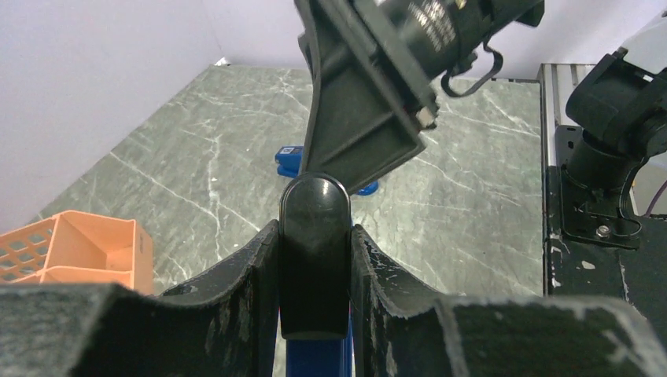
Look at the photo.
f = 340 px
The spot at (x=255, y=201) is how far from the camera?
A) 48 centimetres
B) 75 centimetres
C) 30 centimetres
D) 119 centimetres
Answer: A
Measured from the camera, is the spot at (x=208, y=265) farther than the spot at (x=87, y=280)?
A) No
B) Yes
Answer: B
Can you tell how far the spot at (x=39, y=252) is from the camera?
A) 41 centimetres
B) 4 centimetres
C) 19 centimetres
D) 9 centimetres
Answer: A
